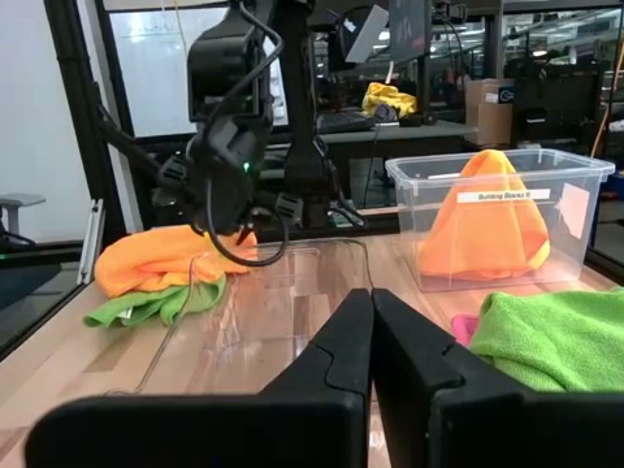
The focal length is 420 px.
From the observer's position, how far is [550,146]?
2268 millimetres

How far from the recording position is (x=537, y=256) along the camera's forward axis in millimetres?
505

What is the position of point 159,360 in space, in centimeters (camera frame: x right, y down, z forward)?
(-15.8, 13.2, 44.6)

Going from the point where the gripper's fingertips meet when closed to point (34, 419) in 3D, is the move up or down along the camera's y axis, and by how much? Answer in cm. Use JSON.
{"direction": "down", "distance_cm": 14.2}

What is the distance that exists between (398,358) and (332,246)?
2.217 ft

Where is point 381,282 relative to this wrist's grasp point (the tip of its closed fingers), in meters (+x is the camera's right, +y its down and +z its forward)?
(0.082, 0.049, 0.478)

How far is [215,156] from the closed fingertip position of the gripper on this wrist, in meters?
0.32

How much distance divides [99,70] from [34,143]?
0.77 m

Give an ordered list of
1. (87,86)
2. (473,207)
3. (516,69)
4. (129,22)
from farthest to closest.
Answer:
(129,22)
(516,69)
(87,86)
(473,207)

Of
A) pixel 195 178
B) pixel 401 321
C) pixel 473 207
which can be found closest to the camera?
pixel 401 321

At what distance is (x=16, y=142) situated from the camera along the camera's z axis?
2966 mm

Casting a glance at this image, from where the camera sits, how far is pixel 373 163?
114.6 centimetres

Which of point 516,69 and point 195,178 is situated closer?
point 195,178

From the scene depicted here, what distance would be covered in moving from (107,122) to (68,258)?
26.0 cm

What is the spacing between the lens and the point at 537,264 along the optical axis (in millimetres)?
510

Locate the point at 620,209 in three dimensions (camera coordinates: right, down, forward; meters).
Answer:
(2.606, -0.203, 3.413)

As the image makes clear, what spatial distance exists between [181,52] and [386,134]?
2812 millimetres

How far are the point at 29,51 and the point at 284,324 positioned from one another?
3325mm

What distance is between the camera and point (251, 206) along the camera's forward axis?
519mm

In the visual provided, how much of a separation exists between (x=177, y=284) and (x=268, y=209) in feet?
0.53

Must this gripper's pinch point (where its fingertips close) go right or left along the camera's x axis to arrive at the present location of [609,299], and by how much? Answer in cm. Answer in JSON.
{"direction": "right", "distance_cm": 28.5}

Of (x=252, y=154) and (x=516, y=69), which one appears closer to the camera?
(x=252, y=154)

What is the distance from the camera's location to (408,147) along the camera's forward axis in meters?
1.11

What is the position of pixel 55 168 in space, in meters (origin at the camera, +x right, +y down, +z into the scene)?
(-1.852, -0.475, 3.127)

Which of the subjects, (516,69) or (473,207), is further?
(516,69)

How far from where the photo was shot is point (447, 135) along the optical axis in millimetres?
1094

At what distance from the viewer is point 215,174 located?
0.41m
